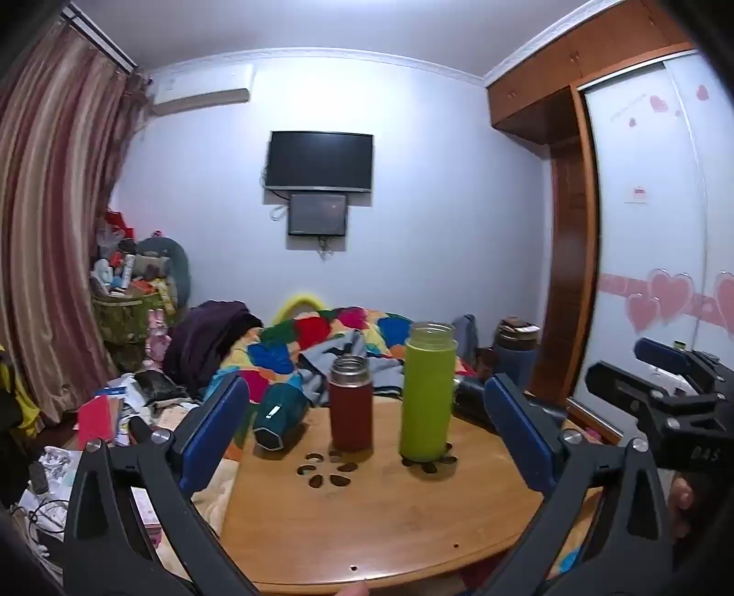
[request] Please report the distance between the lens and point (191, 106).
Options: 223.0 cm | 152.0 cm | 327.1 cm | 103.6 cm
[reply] 152.0 cm
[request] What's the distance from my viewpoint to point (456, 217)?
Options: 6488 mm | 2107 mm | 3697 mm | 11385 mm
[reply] 2107 mm
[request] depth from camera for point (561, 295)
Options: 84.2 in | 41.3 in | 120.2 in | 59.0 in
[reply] 84.2 in
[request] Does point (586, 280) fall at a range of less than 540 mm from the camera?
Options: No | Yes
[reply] No
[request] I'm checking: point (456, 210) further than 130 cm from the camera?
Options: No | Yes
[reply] Yes
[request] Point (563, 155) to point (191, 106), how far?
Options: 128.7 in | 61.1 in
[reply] 128.7 in
